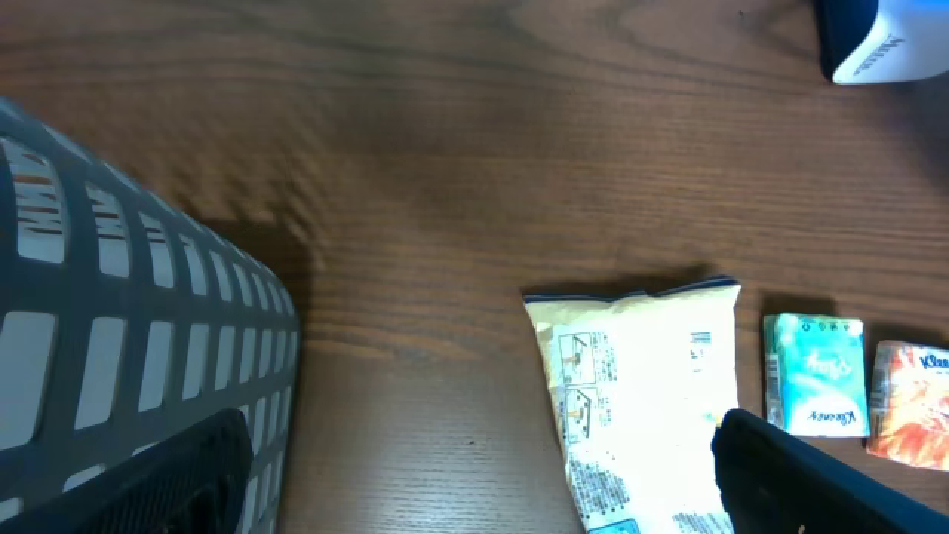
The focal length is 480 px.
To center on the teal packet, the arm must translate right.
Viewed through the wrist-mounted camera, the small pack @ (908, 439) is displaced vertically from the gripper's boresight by 150 millimetres down.
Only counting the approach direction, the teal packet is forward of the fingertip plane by 160 millimetres.
